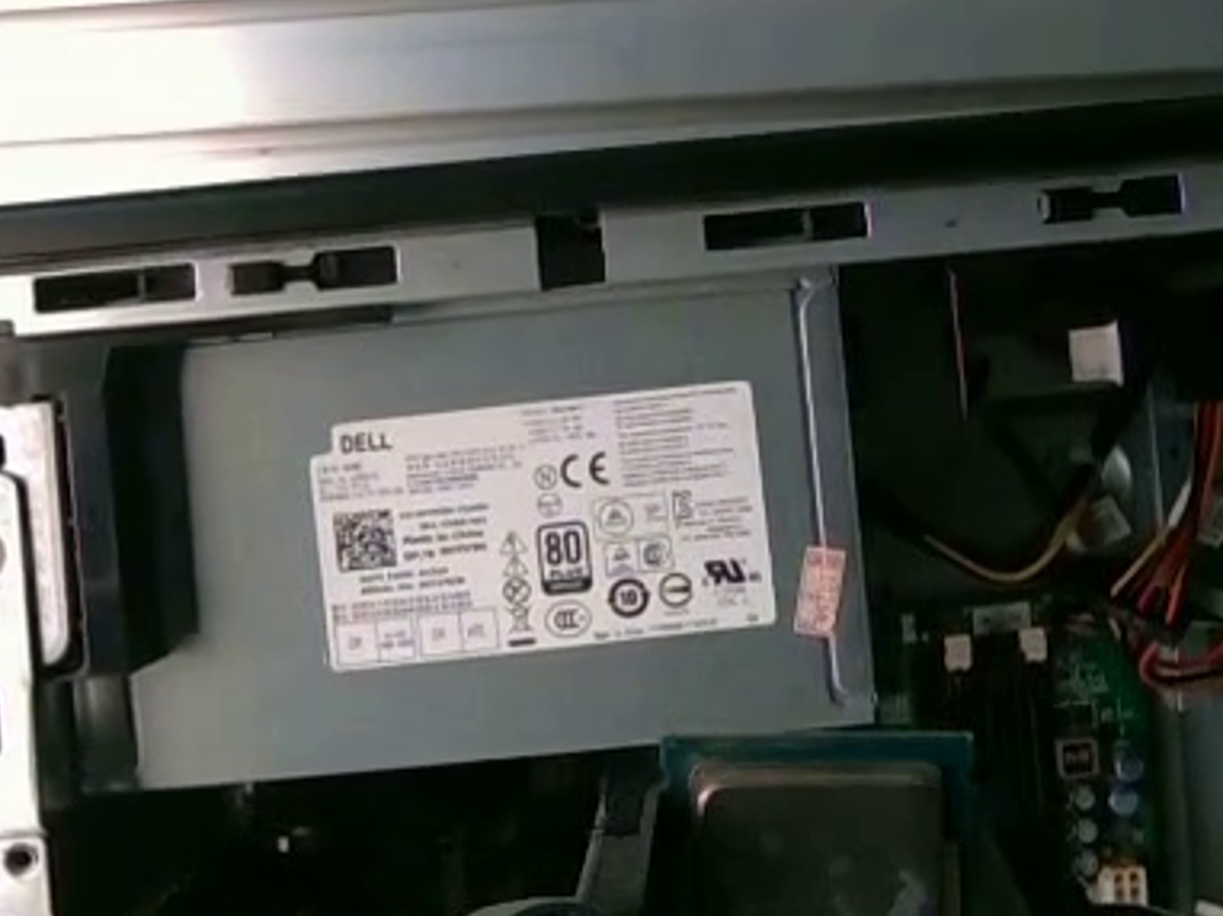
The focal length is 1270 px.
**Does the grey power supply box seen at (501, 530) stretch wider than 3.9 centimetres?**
yes

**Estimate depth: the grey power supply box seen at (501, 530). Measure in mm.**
219

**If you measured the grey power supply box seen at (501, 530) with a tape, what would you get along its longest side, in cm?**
11

